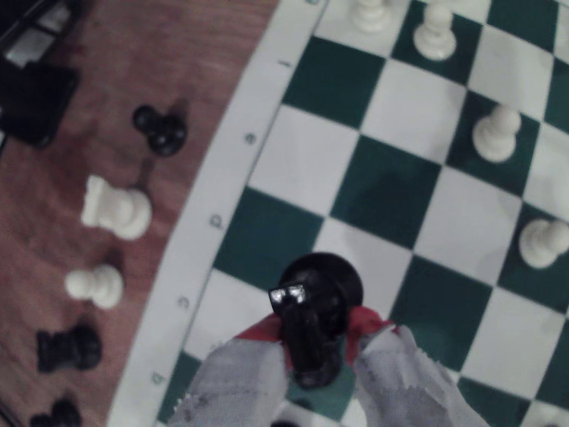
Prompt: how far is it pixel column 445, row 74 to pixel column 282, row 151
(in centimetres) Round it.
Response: Looks like 8 centimetres.

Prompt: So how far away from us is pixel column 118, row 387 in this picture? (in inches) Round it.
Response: Somewhere near 8 inches.

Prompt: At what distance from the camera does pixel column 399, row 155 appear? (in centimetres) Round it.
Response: Depth: 20 centimetres.

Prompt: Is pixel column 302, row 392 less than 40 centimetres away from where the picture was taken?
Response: yes

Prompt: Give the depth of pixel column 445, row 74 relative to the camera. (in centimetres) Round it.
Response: 20 centimetres or so.

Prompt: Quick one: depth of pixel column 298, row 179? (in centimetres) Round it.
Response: That's 20 centimetres.

